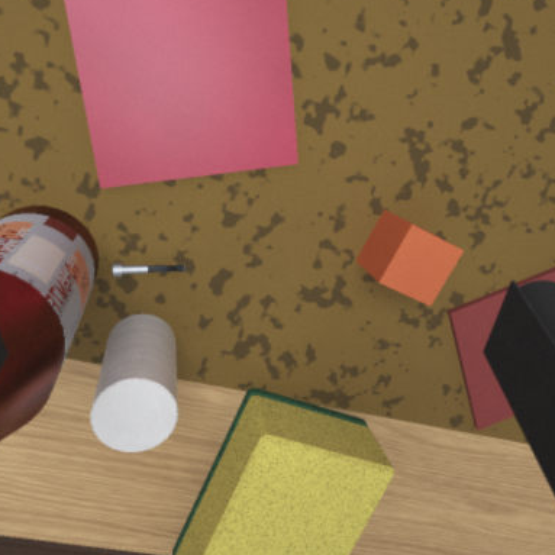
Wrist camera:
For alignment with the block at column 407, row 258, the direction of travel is right.
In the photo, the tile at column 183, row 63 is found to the left of the gripper.
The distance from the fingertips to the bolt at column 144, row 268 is 5.3 inches.
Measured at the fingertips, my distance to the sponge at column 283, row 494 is 6.5 inches.
